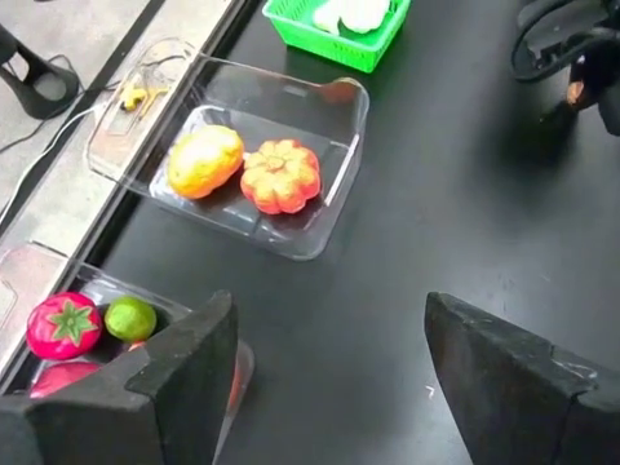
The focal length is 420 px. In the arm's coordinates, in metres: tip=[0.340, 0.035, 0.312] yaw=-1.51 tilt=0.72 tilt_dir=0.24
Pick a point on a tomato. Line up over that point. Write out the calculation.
Tomato: at (63, 320)
Going straight down, the gripper lands at: (359, 371)
Offset right in the image ≈ -0.285 m
Offset up in the image ≈ 0.047 m
Image right, in the arm's axes = (cos(yaw), sin(yaw)) = (cos(-1.51), sin(-1.51)) = (0.061, -0.998)
Image up, in the arm's axes = (-sin(yaw), cos(yaw)) = (0.998, 0.061)
Move = offset right × image right + offset up × image up = -0.285 × (0.061, -0.998) + 0.047 × (0.998, 0.061) = (0.030, 0.287) m
Goal = tip + move = (0.340, 0.035) + (0.030, 0.287) = (0.370, 0.322) m
Length of the move = √(0.030² + 0.287²) = 0.289 m
Lined up before the move (within 0.02 m)? 0.289 ≥ 0.02, so no
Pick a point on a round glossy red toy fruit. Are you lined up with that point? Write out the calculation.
Round glossy red toy fruit: at (61, 373)
Going straight down, the gripper lands at: (359, 371)
Offset right in the image ≈ -0.281 m
Offset up in the image ≈ -0.002 m
Image right, in the arm's axes = (cos(yaw), sin(yaw)) = (cos(-1.51), sin(-1.51)) = (0.061, -0.998)
Image up, in the arm's axes = (-sin(yaw), cos(yaw)) = (0.998, 0.061)
Move = offset right × image right + offset up × image up = -0.281 × (0.061, -0.998) + (-0.002) × (0.998, 0.061) = (-0.019, 0.280) m
Goal = tip + move = (0.340, 0.035) + (-0.019, 0.280) = (0.321, 0.315) m
Length of the move = √((-0.019)² + 0.280²) = 0.281 m
Lined up (within 0.02 m)? 0.281 ≥ 0.02, so no
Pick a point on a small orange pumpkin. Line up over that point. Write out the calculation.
Small orange pumpkin: at (282, 168)
Going straight down, the gripper lands at: (359, 371)
Offset right in the image ≈ -0.065 m
Offset up in the image ≈ 0.190 m
Image right, in the arm's axes = (cos(yaw), sin(yaw)) = (cos(-1.51), sin(-1.51)) = (0.061, -0.998)
Image up, in the arm's axes = (-sin(yaw), cos(yaw)) = (0.998, 0.061)
Move = offset right × image right + offset up × image up = -0.065 × (0.061, -0.998) + 0.190 × (0.998, 0.061) = (0.186, 0.076) m
Goal = tip + move = (0.340, 0.035) + (0.186, 0.076) = (0.526, 0.111) m
Length of the move = √(0.186² + 0.076²) = 0.201 m
Lined up before the move (within 0.02 m)? 0.201 ≥ 0.02, so no
